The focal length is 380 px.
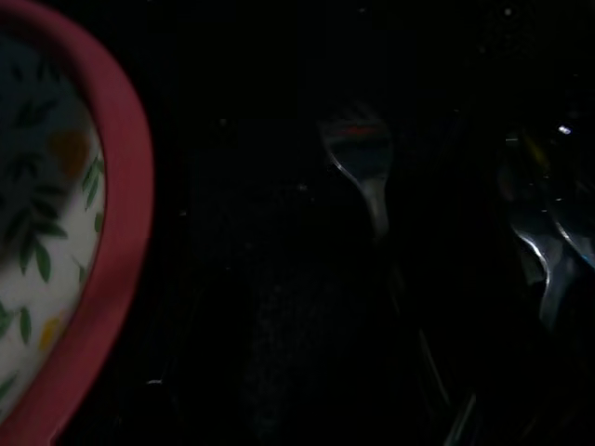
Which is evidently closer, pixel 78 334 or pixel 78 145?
pixel 78 334

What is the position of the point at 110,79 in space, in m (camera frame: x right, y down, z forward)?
(-0.067, -0.051, 0.133)

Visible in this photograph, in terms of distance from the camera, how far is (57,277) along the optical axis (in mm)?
108

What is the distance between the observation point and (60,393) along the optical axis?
91 millimetres

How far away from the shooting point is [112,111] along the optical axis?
0.13 meters

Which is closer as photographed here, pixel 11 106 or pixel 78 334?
pixel 78 334

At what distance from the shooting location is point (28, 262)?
111 mm

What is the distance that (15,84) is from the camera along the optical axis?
0.444 feet

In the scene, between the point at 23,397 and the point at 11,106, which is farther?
the point at 11,106

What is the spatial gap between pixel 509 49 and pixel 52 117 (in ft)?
0.68

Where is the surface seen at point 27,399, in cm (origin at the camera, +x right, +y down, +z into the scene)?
(-6.6, 4.3, 9.1)

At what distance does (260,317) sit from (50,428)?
0.191 ft

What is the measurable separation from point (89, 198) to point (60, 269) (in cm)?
2.3

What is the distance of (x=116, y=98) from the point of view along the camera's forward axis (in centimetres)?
13.0

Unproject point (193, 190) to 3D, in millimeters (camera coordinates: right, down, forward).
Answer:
(-39, -11, 136)

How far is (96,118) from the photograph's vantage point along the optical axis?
0.13 meters

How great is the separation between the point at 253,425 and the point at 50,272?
7.3 centimetres

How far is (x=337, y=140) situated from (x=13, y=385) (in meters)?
0.12

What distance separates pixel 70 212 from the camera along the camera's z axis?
4.60 inches

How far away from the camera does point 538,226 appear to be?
133 millimetres
